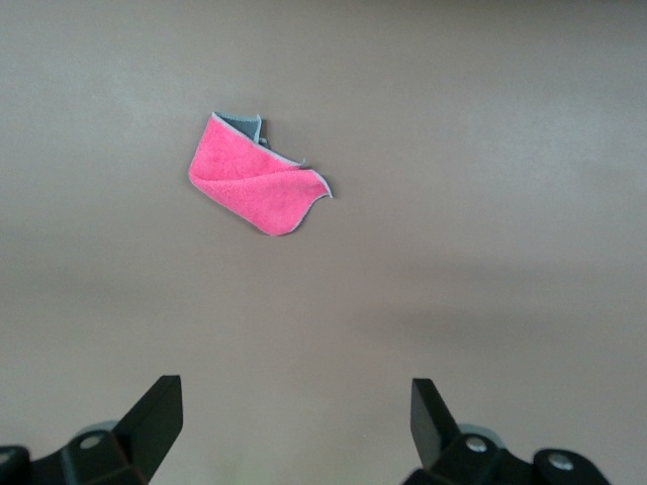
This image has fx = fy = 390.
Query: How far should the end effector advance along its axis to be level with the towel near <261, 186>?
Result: ~36.8cm.
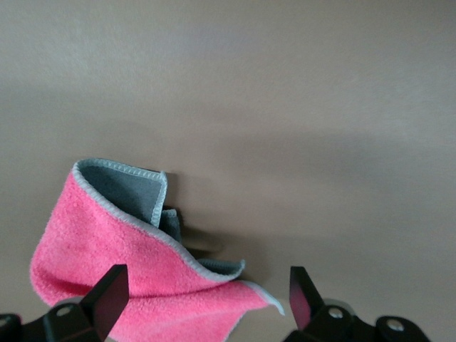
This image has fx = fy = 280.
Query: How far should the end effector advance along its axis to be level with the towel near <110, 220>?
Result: ~2.5cm.
